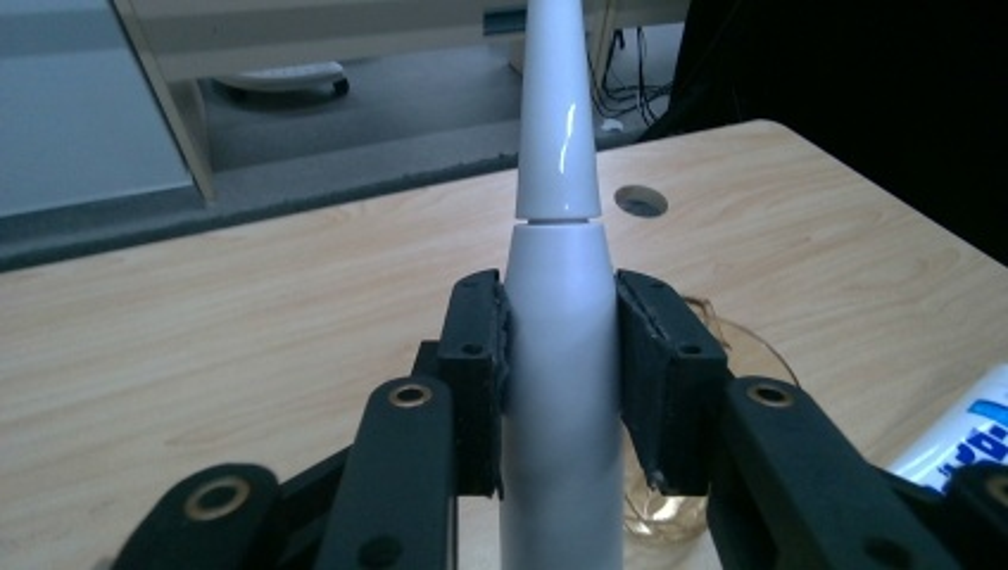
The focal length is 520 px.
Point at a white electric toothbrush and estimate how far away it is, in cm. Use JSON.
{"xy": [562, 507], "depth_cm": 9.3}
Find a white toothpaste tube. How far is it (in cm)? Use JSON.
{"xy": [964, 440], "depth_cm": 28.4}
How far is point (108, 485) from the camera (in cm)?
26.8
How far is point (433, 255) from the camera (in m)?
0.404
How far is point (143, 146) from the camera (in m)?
1.140
